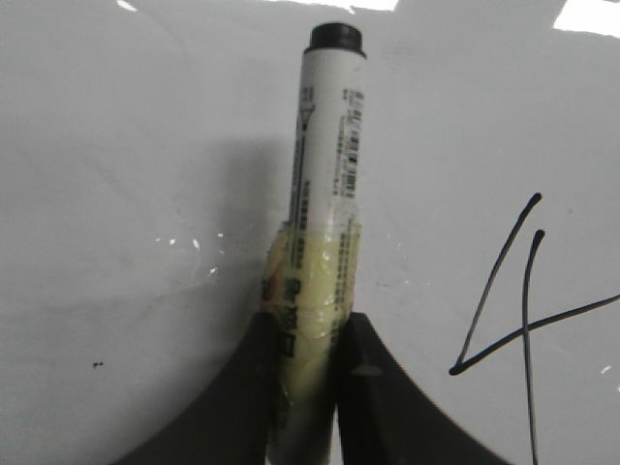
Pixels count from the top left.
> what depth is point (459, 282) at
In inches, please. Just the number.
6.7
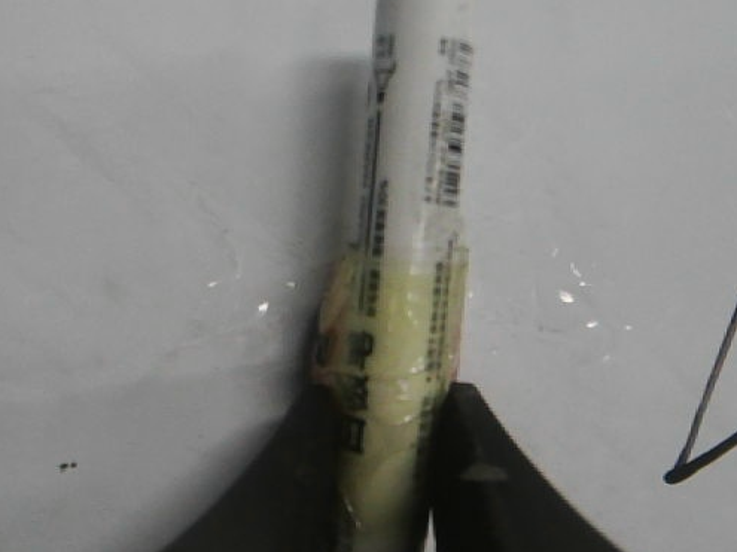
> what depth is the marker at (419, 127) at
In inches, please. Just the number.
3.9
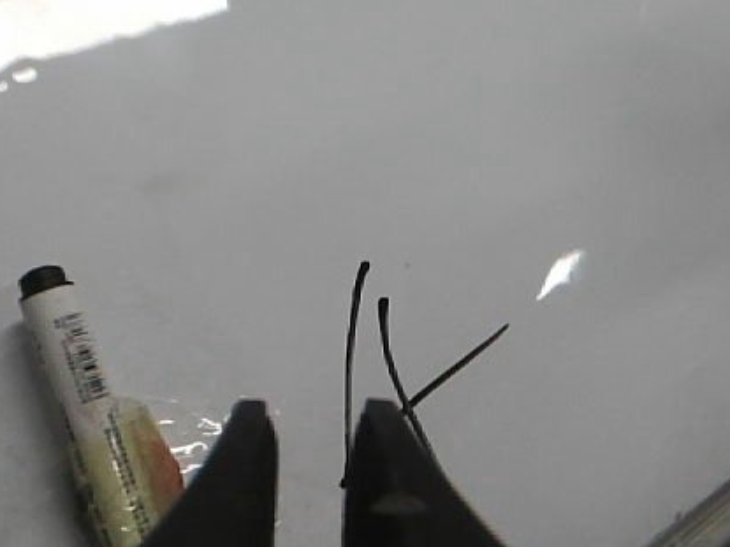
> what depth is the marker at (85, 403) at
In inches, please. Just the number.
9.5
